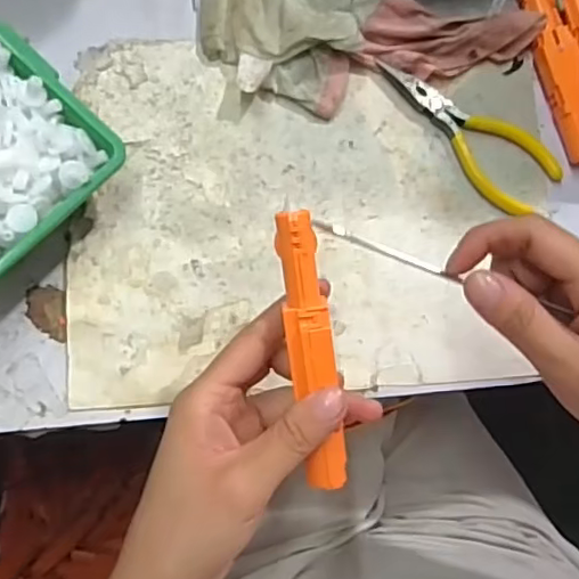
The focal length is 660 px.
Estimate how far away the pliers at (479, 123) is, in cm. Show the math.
Edge pixels: (377, 61), (529, 214)
True size across the line of sight ≈ 13.1 cm
Apparent size = sqrt((529 - 377)^2 + (214 - 61)^2) = 216 px
Distance = focal length * true size / apparent size = 660 * 13.1 / 216 = 40.0 cm
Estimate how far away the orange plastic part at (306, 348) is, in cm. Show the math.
Edge pixels: (290, 211), (331, 489)
True size across the line of sight ≈ 11.9 cm
Apparent size = sqrt((331 - 290)^2 + (489 - 211)^2) = 281 px
Distance = focal length * true size / apparent size = 660 * 11.9 / 281 = 28.0 cm
